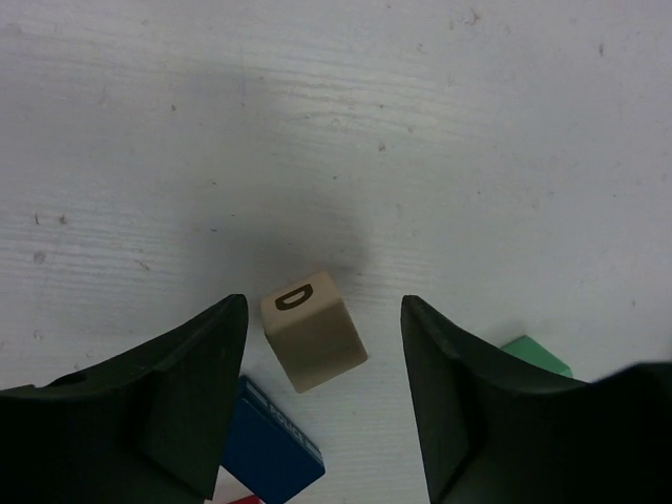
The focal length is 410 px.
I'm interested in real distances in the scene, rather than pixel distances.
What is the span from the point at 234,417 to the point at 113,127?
0.393 ft

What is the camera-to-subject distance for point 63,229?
14.6 centimetres

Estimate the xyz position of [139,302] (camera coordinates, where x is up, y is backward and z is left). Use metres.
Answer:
(-0.019, -0.160, 0.080)

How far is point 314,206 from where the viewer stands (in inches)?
6.43

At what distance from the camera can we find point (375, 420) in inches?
8.05

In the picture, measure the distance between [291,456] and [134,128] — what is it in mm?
148

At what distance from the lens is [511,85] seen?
165 millimetres

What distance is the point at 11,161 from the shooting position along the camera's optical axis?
0.136m

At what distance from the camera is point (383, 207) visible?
0.170 m

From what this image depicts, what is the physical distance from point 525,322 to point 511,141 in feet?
0.301

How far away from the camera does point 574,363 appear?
22.5 centimetres

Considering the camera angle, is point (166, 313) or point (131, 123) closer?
point (131, 123)

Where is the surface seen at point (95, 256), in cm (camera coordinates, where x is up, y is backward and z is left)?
(-0.1, -15.1, 9.2)

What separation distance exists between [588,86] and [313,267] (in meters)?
0.140

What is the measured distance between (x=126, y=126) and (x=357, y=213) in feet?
0.295

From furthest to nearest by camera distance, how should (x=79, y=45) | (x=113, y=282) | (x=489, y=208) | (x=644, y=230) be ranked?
(x=644, y=230) > (x=489, y=208) > (x=113, y=282) > (x=79, y=45)

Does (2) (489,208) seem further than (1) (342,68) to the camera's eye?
Yes

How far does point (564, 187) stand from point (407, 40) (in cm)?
9.8

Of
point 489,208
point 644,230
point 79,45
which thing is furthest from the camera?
point 644,230

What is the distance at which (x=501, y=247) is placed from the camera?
18.9cm

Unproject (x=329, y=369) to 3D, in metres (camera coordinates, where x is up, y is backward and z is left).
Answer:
(-0.042, -0.152, 0.005)

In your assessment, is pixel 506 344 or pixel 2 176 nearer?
pixel 2 176

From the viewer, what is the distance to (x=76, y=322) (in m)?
0.157
